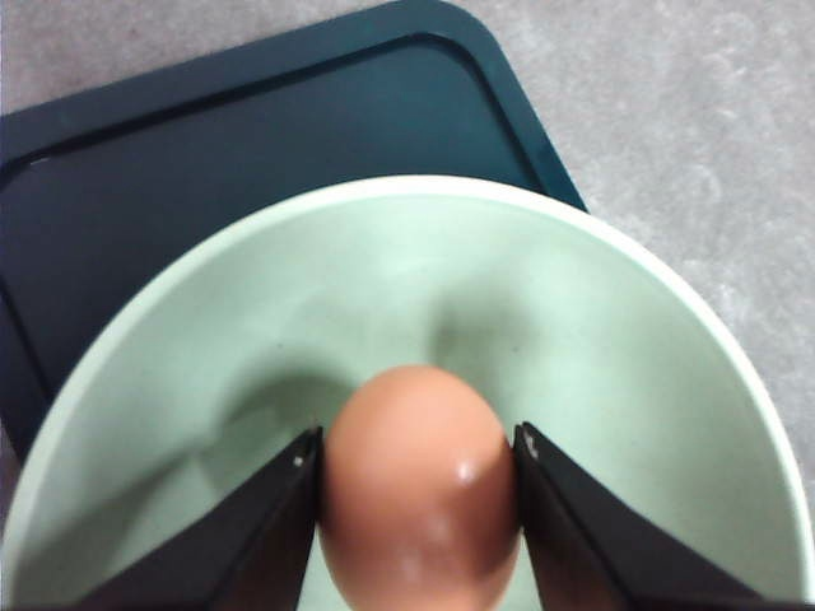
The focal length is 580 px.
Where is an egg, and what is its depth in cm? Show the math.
Location: (417, 503)
Edges: (322, 488), (515, 488)
Apparent size = 515 - 322 = 193 px
True size ≈ 3.8 cm
Distance = focal length × true size / apparent size = 580 × 3.8 / 193 = 11.4 cm
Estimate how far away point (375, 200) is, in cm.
10.9
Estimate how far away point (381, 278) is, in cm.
13.1
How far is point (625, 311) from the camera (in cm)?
12.5
